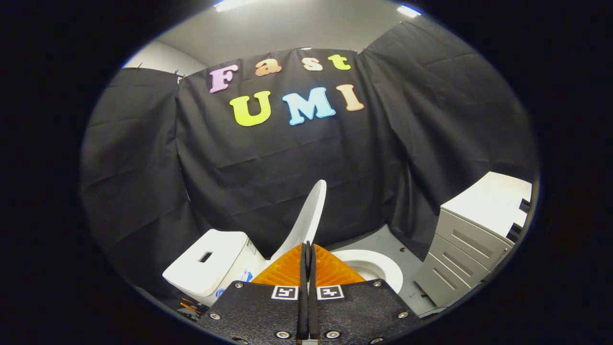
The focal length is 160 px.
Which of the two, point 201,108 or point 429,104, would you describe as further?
point 201,108

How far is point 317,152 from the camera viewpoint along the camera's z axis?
3.687ft

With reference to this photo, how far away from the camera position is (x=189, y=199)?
0.86 metres

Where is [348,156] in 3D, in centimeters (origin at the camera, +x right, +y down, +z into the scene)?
(28.5, -19.4, 116.3)

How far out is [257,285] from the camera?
0.06 meters

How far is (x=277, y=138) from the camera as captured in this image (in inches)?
42.76

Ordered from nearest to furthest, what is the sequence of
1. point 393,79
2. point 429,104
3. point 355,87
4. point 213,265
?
1. point 213,265
2. point 429,104
3. point 393,79
4. point 355,87

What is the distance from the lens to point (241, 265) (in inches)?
14.20

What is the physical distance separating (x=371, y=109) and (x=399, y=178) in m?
0.72

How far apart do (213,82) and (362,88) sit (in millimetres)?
1383

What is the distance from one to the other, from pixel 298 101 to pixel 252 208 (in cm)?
99.9

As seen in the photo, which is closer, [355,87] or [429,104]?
[429,104]

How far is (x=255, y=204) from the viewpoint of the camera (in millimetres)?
1052

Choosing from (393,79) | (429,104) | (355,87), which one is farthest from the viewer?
(355,87)

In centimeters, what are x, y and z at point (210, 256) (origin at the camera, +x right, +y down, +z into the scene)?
(-29.9, 26.3, 33.8)

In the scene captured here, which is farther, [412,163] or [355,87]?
[355,87]

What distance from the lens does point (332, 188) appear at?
3.740ft

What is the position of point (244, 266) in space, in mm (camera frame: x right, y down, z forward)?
(-201, 300, 371)

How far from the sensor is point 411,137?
946 mm

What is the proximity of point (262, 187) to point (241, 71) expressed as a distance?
49.19 inches

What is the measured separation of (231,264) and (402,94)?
59.11 inches

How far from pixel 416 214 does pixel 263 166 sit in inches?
47.94

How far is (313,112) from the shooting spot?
1.12 metres
